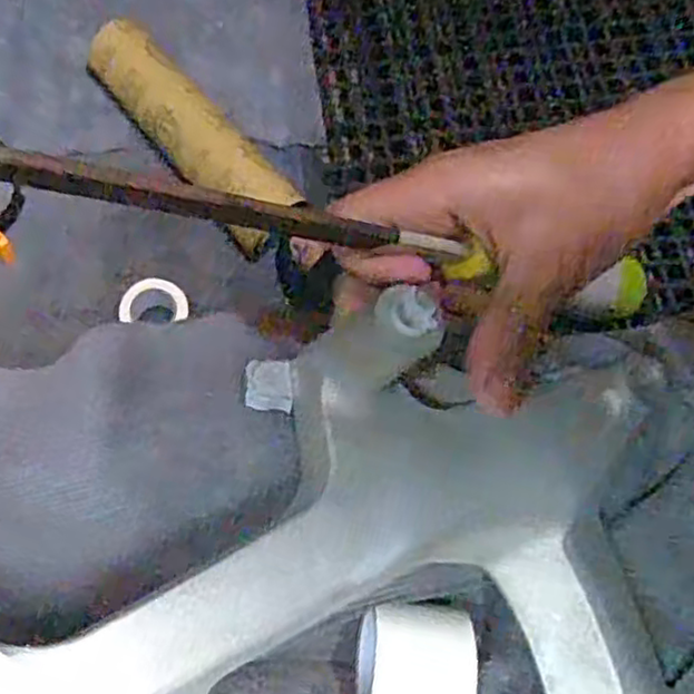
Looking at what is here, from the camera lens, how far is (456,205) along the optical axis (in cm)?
27.6

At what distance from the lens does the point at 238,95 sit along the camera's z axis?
2.625 feet

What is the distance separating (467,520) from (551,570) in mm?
41

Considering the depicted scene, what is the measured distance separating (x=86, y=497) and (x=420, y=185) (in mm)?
163

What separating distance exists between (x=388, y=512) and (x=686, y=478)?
0.464 feet

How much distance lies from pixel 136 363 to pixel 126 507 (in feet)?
0.188

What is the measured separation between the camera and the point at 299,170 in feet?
2.612

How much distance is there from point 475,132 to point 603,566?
64.2 centimetres

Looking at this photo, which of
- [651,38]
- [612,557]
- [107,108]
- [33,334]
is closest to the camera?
[612,557]

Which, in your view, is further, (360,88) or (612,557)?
(360,88)

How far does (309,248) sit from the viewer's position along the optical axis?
2.435 ft

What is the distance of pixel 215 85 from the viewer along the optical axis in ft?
2.597

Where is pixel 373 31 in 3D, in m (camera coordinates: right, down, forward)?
(0.027, -0.352, 0.876)

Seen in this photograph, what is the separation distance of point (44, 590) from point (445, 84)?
74.1 cm

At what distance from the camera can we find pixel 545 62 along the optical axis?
2.841ft

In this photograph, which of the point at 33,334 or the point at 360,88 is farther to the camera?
the point at 360,88

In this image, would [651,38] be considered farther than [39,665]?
Yes

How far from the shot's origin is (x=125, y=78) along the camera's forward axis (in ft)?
2.430

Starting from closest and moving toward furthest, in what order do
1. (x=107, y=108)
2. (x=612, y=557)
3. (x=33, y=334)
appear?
(x=612, y=557) < (x=33, y=334) < (x=107, y=108)

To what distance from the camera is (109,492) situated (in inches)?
10.60

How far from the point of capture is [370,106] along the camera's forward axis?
0.851m

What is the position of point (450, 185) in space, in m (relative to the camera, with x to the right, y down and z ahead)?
(0.035, -0.056, 0.276)

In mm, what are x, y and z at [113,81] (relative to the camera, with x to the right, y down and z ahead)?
(-234, -266, 749)
